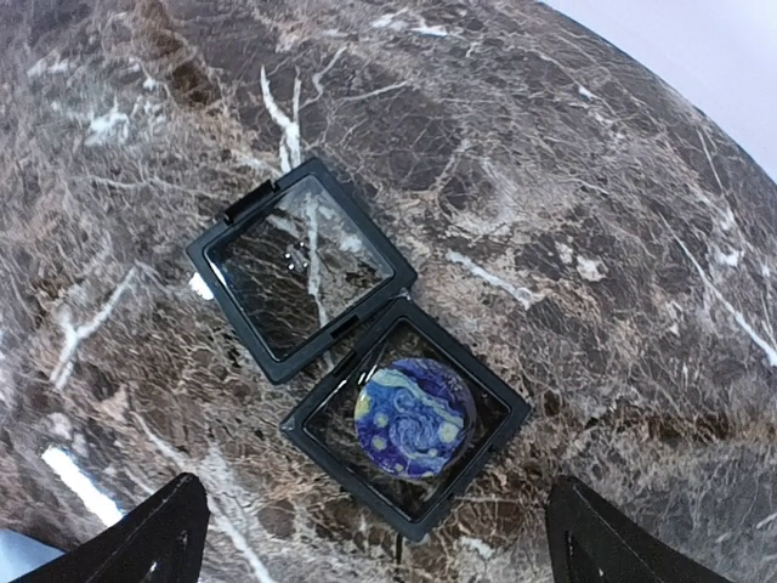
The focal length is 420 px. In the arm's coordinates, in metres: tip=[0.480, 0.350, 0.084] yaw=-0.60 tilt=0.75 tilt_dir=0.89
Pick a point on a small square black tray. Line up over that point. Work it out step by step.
Small square black tray: at (319, 425)
Where the gripper would land: (368, 473)
Offset right in the picture ~ -0.019 m
Offset up in the picture ~ 0.019 m
Picture right, in the arm's axes = (cos(yaw), sin(yaw)) = (cos(-0.60), sin(-0.60)) = (0.825, -0.565)
Picture up, in the arm's axes = (-sin(yaw), cos(yaw)) = (0.565, 0.825)
Move = offset right * picture right + offset up * picture up = -0.019 * (0.825, -0.565) + 0.019 * (0.565, 0.825) = (-0.005, 0.026) m
Goal = tip + move = (0.480, 0.350) + (-0.005, 0.026) = (0.475, 0.376) m
Distance to move = sqrt((-0.005)**2 + 0.026**2) = 0.026 m
Lined up before moving (within 0.02 m)? 0.026 >= 0.02, so no
